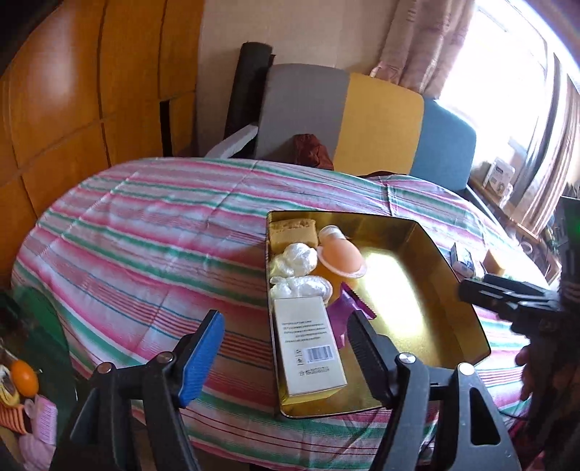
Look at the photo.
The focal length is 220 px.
The z-distance from the camera to the yellow sponge block @ (294,234) is 308 mm.
Depth-wise, of the barcode @ (319,354) and the gold tin tray @ (428,290), the nearer is the barcode.
The peach-lidded orange cup @ (341,255) and the surface at (244,161) sit about 403 mm from each other.
The distance from the camera to the peach-lidded orange cup @ (341,255) is 282 mm.
The distance between the lens and the blue-white carton @ (462,259) is 347 mm.
